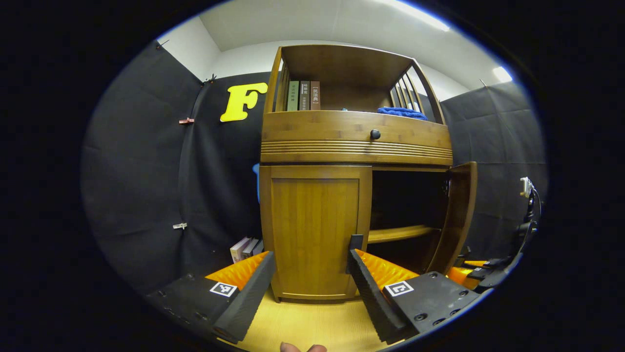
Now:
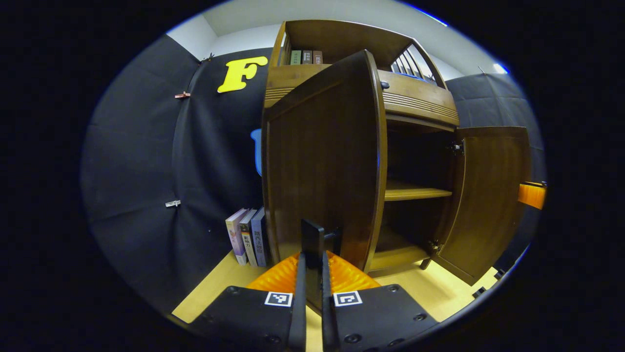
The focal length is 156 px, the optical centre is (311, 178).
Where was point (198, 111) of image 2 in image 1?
[202, 139]
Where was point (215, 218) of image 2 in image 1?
[219, 242]
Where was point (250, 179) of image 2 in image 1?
[252, 211]
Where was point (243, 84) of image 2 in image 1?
[244, 114]
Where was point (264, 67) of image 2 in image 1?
[264, 95]
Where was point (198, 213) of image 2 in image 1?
[203, 236]
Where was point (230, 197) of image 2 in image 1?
[233, 224]
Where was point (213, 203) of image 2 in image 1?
[217, 228]
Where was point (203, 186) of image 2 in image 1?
[209, 212]
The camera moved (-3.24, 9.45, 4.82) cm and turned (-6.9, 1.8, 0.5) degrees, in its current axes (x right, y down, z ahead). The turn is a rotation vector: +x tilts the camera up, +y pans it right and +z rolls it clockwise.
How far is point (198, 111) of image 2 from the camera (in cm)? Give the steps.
Same point in image 1: (202, 139)
Lens distortion: too large to triangulate
Depth: about 66.4 cm
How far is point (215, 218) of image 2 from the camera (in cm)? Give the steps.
Same point in image 1: (219, 242)
Lens distortion: too large to triangulate
Depth: about 78.4 cm
